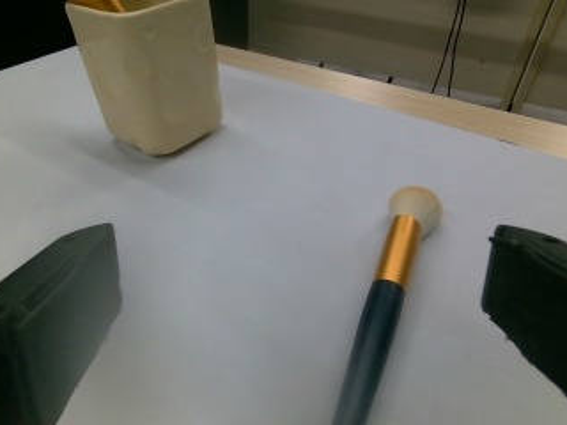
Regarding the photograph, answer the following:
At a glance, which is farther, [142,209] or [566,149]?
[566,149]

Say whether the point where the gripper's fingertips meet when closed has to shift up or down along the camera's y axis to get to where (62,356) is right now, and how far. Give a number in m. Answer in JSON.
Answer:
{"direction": "down", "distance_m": 0.017}

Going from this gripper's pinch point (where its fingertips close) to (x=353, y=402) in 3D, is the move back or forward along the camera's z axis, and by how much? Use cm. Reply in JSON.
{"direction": "forward", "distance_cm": 4.1}

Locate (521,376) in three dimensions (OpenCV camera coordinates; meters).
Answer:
(0.103, 0.071, 0.170)

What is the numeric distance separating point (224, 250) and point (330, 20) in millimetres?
1419

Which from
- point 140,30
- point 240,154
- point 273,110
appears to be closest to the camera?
point 140,30

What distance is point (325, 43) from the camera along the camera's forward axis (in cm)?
148.8

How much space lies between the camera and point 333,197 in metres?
0.26

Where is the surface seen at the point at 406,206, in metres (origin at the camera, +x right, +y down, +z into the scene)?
(0.070, -0.004, 0.223)

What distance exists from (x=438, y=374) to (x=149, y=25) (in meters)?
0.25

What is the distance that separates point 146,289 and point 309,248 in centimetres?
9.5

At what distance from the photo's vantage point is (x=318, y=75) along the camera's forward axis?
0.47 metres

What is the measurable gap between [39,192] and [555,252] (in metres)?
0.30

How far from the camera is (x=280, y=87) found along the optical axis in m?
0.40

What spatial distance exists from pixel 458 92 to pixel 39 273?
59.83 inches

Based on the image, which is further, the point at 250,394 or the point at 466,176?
the point at 466,176

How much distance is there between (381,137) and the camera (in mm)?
322

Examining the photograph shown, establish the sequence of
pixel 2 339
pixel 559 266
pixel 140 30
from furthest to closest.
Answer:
pixel 140 30 → pixel 559 266 → pixel 2 339

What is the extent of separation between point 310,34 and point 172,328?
1.51 m

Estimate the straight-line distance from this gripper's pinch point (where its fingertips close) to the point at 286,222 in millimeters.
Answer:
134

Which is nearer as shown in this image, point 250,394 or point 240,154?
point 250,394

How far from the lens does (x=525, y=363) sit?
0.17 m

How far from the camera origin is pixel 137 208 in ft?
0.85

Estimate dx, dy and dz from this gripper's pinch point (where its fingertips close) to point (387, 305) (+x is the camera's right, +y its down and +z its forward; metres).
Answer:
(0.044, 0.037, 0.068)

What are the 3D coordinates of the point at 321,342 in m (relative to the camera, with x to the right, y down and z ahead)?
(0.018, 0.061, 0.183)

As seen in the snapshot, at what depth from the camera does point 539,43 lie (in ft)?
3.83

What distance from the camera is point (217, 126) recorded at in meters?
0.33
